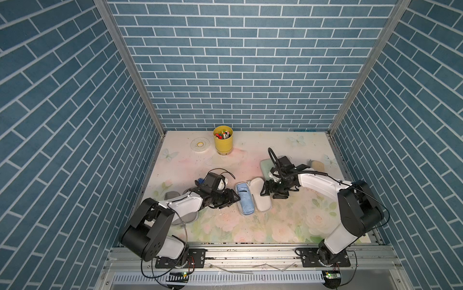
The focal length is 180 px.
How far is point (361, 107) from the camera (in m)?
0.98
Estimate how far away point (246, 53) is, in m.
0.87
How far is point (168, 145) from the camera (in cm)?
116.5
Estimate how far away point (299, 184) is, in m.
0.66
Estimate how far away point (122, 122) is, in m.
0.85
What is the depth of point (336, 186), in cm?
52.5
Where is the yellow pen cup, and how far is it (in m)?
(223, 134), 1.012 m
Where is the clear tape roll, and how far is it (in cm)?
(200, 144), 115.8 cm
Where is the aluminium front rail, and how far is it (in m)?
(222, 258), 0.766 m
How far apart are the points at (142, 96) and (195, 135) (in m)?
0.39
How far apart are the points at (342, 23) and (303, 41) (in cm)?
16.8
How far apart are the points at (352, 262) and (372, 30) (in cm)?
101.4
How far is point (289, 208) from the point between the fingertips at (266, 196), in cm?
13.1
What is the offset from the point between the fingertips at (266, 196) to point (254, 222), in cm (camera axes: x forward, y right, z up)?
-3.6, -6.3, -11.7
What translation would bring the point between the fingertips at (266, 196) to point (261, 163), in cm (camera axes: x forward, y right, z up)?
14.2, -0.8, 15.0
